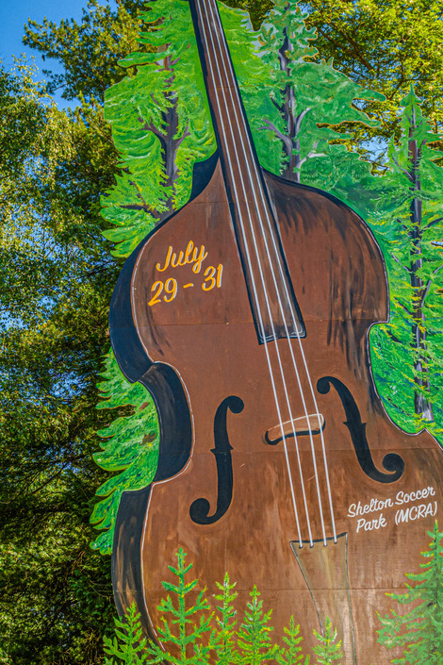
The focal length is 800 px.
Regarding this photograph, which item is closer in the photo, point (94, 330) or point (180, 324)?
point (180, 324)

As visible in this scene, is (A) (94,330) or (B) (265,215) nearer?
(B) (265,215)

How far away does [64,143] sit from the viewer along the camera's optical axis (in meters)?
13.0

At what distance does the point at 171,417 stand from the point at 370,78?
6592mm

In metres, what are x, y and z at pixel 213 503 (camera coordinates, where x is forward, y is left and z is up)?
(6.75, 0.07, -1.45)

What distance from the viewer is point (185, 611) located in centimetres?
652

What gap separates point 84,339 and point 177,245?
5.37 meters

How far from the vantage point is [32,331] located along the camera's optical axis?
12.2 metres

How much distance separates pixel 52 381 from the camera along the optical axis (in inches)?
485

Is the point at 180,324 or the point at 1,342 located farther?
the point at 1,342

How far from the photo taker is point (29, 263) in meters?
11.8

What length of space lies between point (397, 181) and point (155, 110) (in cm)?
254

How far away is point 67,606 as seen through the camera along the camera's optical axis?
1136 centimetres

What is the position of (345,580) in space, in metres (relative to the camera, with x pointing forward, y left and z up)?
(6.51, -1.03, -2.05)

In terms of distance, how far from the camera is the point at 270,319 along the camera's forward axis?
23.7 ft

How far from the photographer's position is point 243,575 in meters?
6.57

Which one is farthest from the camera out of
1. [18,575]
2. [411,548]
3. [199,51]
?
[18,575]

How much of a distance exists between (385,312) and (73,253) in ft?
22.0

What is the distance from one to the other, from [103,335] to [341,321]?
582 centimetres

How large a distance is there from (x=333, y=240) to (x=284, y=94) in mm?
1714

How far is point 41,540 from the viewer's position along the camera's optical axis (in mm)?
11420

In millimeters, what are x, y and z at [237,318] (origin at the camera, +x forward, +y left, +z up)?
(7275, -142, 122)

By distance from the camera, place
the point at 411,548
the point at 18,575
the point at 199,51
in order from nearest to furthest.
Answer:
the point at 411,548
the point at 199,51
the point at 18,575
